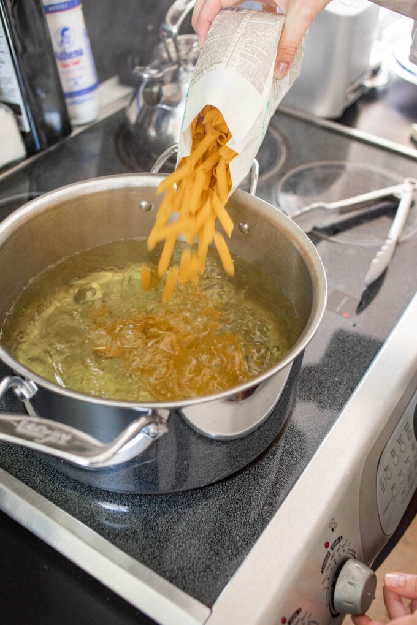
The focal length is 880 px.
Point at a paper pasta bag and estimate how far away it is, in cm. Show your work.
Pixel: (239, 81)
Endpoints: (230, 192), (252, 10)
Size in pixels = √((252 - 230)² + (192 - 10)²) = 183 px
Actual size ≈ 16.4 cm
Distance = focal length × actual size / size in pixels = 880 × 16.4 / 183 = 78.9 cm
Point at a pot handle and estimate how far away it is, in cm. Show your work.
Pixel: (174, 151)
Endpoints: (157, 158), (258, 177)
Size in pixels = √((258 - 157)² + (177 - 158)²) = 103 px
Actual size ≈ 10.3 cm
Distance = focal length × actual size / size in pixels = 880 × 10.3 / 103 = 88.0 cm
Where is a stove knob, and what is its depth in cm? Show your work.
Pixel: (354, 588)
Endpoints: (349, 614), (359, 561)
Size in pixels = √((359 - 349)² + (614 - 561)²) = 54 px
Actual size ≈ 4.5 cm
Distance = focal length × actual size / size in pixels = 880 × 4.5 / 54 = 73.3 cm
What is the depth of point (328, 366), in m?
0.889
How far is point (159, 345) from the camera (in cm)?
81.3
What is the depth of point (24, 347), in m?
0.842
